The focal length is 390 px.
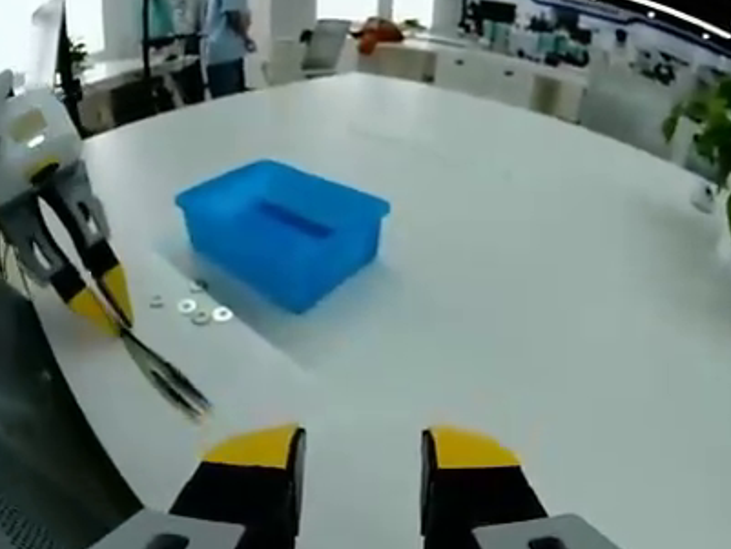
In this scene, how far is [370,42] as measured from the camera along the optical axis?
2.635m

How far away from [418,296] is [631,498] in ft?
0.761

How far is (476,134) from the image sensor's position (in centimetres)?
70.2

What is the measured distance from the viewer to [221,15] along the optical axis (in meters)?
1.557

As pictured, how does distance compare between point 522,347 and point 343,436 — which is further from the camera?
point 522,347

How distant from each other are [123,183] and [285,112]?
0.406m

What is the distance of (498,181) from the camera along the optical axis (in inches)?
20.50

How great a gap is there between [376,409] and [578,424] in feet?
0.457

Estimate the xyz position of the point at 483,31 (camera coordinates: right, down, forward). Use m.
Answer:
(1.665, -3.298, 4.360)

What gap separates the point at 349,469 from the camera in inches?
7.76

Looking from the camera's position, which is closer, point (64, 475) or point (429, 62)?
point (64, 475)

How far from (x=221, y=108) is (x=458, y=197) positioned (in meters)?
0.604

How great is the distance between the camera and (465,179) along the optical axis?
0.518 m

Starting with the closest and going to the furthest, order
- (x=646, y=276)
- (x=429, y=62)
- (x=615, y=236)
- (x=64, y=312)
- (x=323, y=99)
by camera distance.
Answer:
(x=64, y=312) < (x=646, y=276) < (x=615, y=236) < (x=323, y=99) < (x=429, y=62)

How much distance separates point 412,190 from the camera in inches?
18.72

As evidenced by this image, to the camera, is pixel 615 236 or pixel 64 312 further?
pixel 615 236

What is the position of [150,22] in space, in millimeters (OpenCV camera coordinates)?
(-1048, -1196, 1355)

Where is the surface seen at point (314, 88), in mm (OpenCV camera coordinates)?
(-140, -508, 964)

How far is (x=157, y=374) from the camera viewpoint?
0.231 metres

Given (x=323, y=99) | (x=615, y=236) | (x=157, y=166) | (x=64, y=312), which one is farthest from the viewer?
(x=323, y=99)

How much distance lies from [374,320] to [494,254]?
0.156m

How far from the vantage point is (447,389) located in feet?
0.805

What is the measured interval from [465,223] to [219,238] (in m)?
0.262
